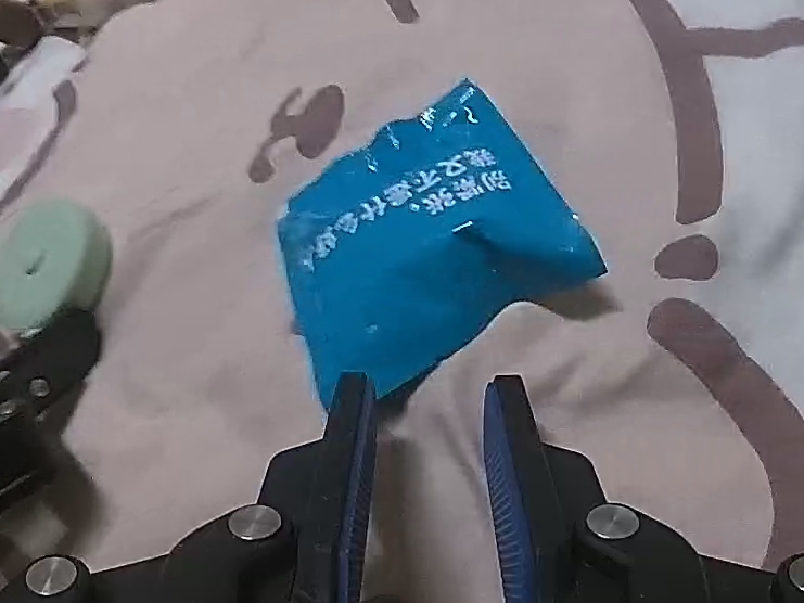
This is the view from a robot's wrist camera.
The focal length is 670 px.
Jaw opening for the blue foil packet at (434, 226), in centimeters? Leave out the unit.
6.2
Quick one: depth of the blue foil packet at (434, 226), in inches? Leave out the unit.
5.4
